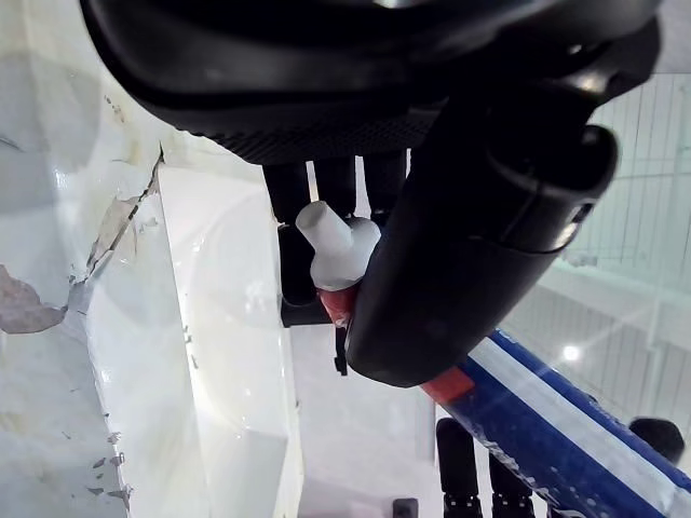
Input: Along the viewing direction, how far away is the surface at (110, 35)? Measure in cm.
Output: It's about 4.5 centimetres away.
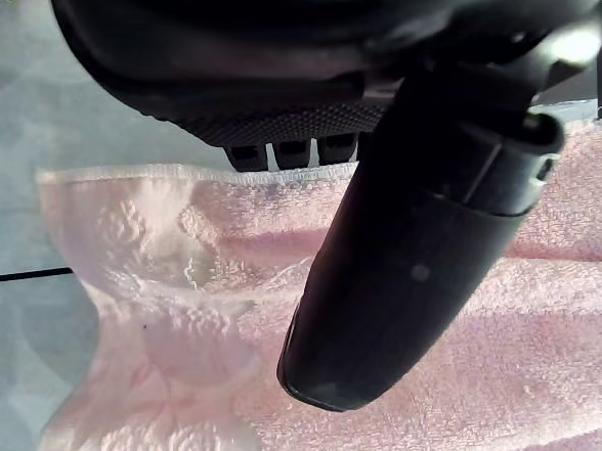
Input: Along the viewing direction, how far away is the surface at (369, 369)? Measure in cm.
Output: It's about 6.7 centimetres away.
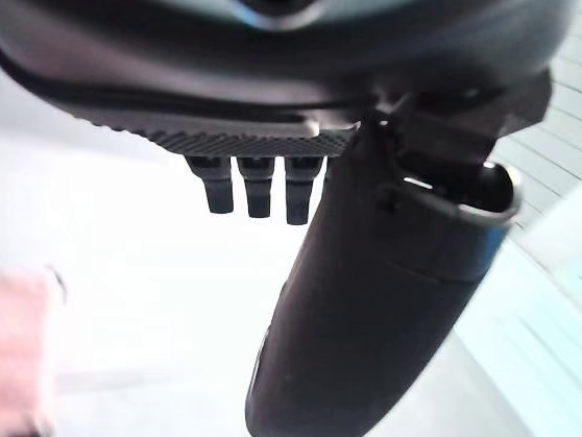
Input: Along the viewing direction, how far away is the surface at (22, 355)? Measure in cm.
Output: It's about 52.4 centimetres away.
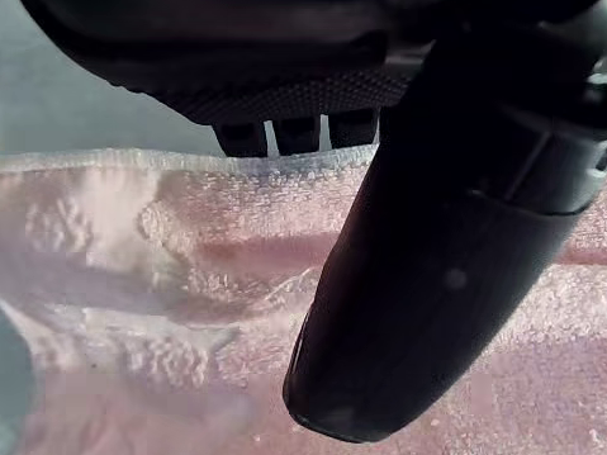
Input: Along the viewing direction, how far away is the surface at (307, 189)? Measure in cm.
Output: It's about 15.1 centimetres away.
